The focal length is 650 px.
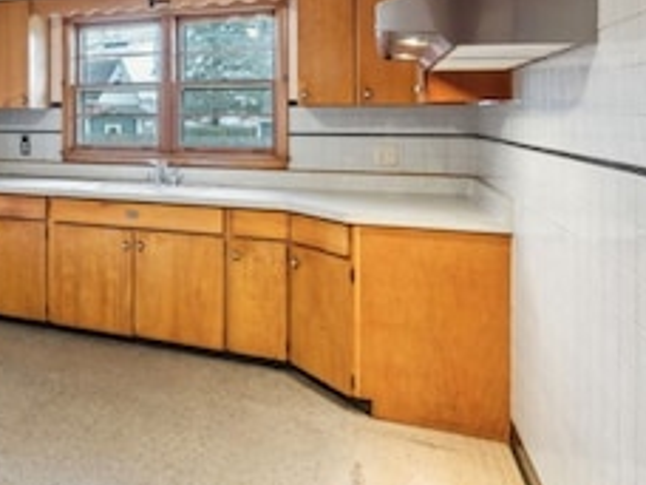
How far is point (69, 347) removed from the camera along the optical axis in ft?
11.2

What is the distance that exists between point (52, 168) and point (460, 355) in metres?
2.57

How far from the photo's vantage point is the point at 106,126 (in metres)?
3.97

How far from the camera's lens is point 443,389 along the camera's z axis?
3025 millimetres

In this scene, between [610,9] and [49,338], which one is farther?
[49,338]

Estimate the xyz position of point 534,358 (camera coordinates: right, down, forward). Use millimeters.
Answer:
(612, 348, 2614)

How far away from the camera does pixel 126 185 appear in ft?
12.5

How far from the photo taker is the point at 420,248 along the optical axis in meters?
2.93

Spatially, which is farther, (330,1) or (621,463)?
(330,1)

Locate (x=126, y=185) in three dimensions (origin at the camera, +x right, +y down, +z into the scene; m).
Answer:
(-1.18, -0.33, 3.82)

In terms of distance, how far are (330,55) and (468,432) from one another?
1788mm

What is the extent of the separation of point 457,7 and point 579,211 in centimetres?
63

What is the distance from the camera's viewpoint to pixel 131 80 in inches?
152

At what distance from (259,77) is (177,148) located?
65 centimetres

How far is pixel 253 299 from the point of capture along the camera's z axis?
3.39 meters

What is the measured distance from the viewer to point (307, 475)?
256cm

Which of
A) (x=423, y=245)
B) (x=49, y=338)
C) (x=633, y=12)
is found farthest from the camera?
(x=49, y=338)

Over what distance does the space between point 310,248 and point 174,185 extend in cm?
100

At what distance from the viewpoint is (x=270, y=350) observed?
3.43 meters

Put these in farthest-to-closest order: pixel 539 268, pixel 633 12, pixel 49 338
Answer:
1. pixel 49 338
2. pixel 539 268
3. pixel 633 12

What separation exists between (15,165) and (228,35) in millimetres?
1687

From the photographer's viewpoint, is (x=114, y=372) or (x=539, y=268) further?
(x=114, y=372)

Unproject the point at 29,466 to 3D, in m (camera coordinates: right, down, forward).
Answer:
(-1.05, 0.81, 2.29)
